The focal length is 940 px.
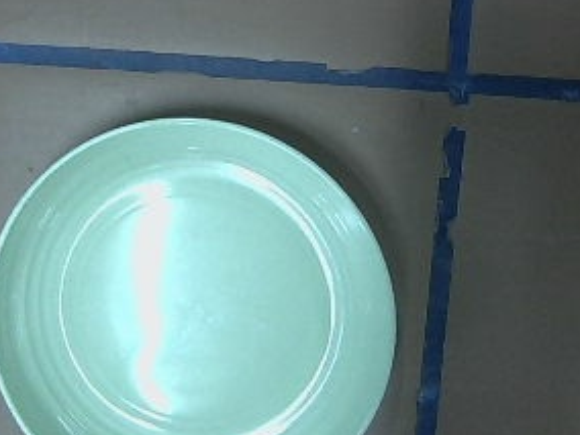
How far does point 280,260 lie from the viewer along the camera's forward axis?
1.567 feet

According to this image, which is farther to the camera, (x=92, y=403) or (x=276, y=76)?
(x=92, y=403)

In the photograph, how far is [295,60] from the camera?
46.2 centimetres

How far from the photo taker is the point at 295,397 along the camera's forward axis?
49.1 cm

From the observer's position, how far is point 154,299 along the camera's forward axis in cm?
48.5

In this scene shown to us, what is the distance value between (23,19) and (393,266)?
223 millimetres

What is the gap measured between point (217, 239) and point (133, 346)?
72 mm

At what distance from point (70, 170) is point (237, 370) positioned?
0.437ft

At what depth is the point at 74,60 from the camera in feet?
1.528

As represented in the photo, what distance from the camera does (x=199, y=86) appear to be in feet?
1.530

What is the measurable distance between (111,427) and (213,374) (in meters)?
0.061

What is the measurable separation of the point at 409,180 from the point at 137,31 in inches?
6.06

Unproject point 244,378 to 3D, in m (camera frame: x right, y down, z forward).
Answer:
(-0.024, 0.082, 0.491)

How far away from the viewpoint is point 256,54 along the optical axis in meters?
0.462

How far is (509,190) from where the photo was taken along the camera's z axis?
47.2cm

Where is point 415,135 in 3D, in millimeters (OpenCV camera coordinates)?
(61, -40, 468)

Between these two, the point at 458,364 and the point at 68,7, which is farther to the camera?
the point at 458,364

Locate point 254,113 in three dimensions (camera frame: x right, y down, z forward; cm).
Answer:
(-1.8, -5.2, 46.8)

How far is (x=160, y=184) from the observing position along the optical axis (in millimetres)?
472

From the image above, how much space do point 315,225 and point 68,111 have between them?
137 mm
